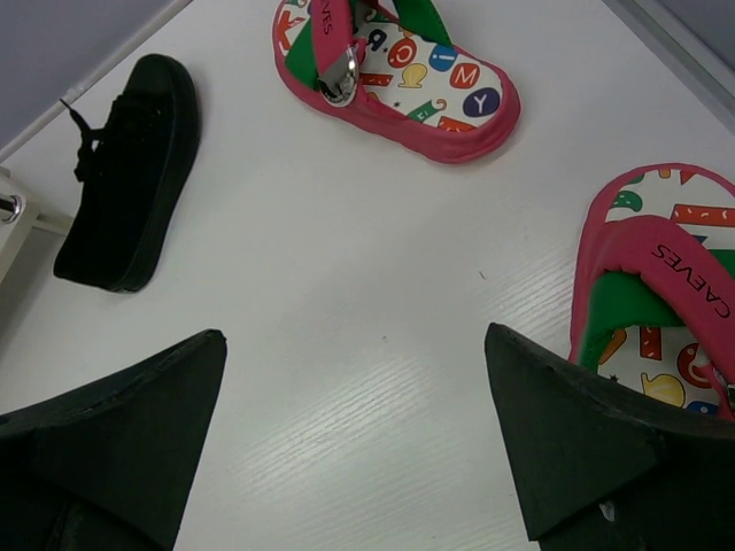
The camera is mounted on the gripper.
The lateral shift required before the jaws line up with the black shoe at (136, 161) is 0.218 m left.
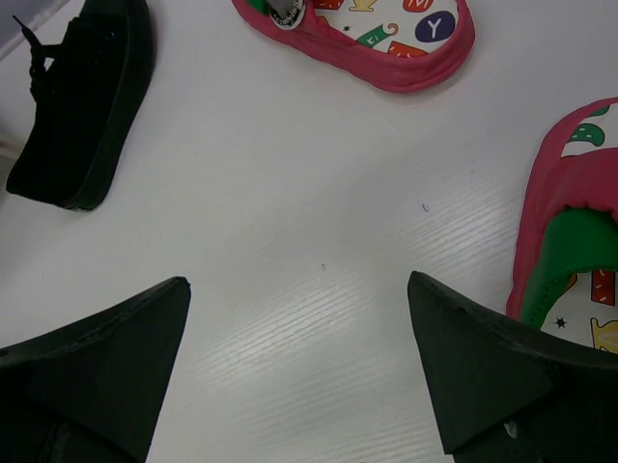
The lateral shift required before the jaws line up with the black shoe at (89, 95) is 0.209 m left.
